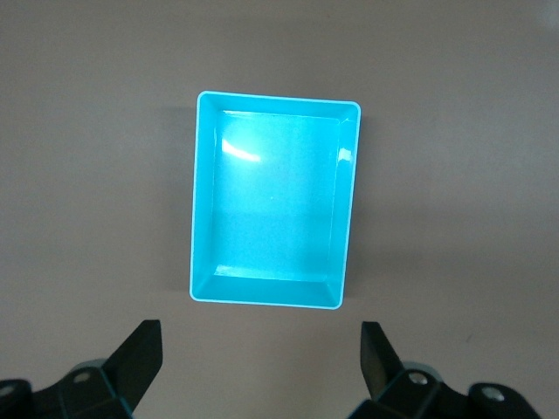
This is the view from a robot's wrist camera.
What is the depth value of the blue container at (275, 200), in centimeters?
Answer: About 61.5 centimeters.
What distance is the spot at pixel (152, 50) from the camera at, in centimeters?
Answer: About 57.7 centimeters.
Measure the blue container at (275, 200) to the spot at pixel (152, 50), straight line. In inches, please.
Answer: About 13.2 inches.
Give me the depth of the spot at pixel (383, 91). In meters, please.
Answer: About 0.594 meters.
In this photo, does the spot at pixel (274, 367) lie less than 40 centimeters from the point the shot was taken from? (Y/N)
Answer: N.
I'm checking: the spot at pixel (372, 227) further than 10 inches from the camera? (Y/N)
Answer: Y.
